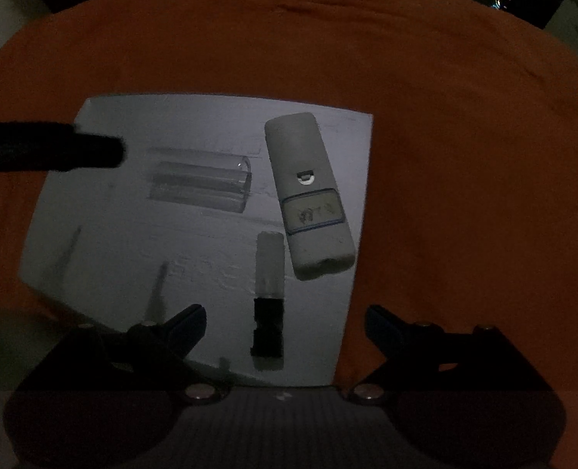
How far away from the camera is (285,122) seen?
246 millimetres

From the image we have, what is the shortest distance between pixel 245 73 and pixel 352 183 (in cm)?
24.2

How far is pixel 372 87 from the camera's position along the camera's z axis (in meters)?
0.325

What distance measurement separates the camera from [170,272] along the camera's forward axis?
0.228 m

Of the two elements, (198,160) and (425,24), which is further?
(425,24)

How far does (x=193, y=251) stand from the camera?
23.1 centimetres

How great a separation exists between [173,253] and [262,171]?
10.5cm

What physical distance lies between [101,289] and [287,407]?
9.72 inches

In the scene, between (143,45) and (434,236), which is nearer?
(434,236)

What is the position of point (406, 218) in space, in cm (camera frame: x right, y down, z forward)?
(12.1, -1.7, 27.8)

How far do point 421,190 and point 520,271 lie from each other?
6.16 inches

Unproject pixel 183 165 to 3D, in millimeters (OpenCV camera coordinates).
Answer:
(-99, -66, 254)

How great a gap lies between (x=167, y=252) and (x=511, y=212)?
377 mm

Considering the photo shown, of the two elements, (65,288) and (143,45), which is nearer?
(65,288)

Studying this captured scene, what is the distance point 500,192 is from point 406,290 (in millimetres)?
180

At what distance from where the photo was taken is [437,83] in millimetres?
322

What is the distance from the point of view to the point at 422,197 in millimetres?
283

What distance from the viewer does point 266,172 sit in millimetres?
245

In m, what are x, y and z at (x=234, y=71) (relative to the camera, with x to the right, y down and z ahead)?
(-0.076, -0.229, 0.352)

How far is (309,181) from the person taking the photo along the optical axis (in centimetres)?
22.5

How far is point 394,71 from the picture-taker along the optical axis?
331 millimetres
